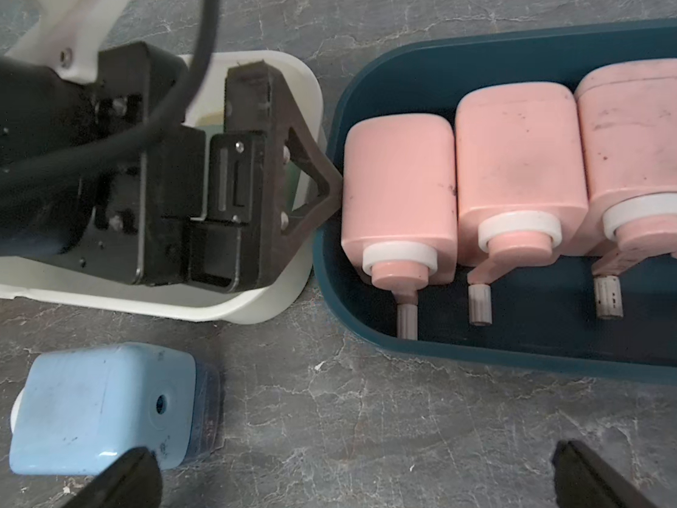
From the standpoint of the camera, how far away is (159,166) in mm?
127

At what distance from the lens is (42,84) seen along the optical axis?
5.12 inches

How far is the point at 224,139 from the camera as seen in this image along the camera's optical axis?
13.6 centimetres

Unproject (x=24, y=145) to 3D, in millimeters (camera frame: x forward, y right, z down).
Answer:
(124, -93, -30)

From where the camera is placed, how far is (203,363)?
24.7 cm

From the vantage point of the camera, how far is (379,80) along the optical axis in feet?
0.797

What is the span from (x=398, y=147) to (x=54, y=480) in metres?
0.290

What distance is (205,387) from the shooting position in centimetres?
24.7

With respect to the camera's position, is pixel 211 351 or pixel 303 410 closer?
pixel 303 410

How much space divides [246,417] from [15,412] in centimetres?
11.4

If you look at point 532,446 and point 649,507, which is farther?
point 532,446

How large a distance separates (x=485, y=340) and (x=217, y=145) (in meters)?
0.175

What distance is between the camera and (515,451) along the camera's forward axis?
210 mm

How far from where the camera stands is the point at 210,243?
0.136m

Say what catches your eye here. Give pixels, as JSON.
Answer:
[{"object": "teal bin", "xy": [597, 364]}, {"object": "teal box", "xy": [534, 364]}]

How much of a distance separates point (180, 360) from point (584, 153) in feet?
0.720

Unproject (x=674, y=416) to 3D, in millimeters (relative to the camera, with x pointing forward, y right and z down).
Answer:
(197, 166, 75)
